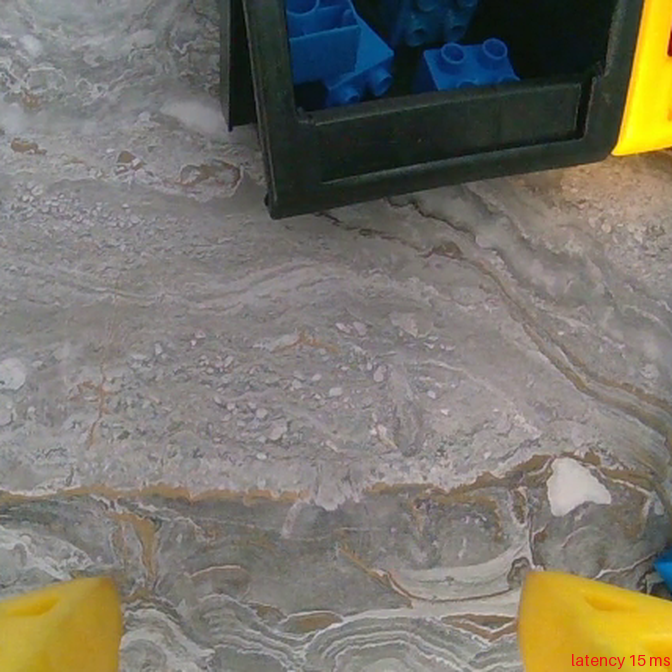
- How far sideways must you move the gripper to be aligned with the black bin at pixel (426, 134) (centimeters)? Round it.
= 3 to the right
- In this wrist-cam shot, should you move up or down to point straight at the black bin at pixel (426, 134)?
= up
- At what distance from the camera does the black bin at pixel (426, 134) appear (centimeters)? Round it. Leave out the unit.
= 19
